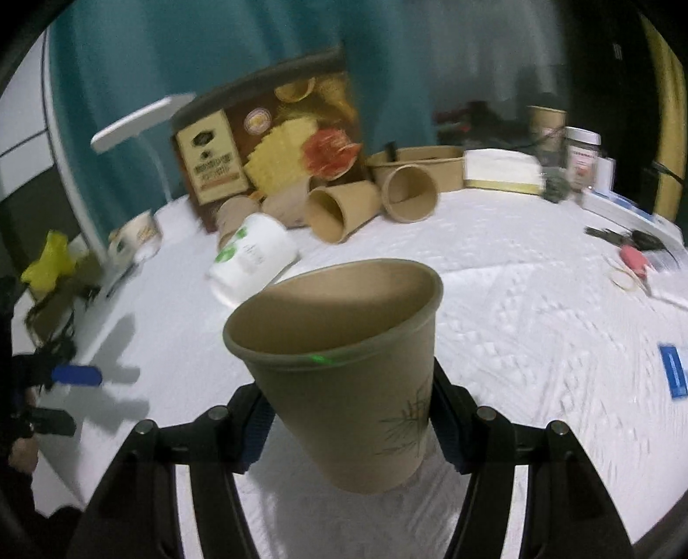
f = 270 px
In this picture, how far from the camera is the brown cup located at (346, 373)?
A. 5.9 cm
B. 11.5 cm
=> A
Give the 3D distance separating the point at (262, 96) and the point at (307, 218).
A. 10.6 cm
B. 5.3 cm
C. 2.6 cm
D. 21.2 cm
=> D
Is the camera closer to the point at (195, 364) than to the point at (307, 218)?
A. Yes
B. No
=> A
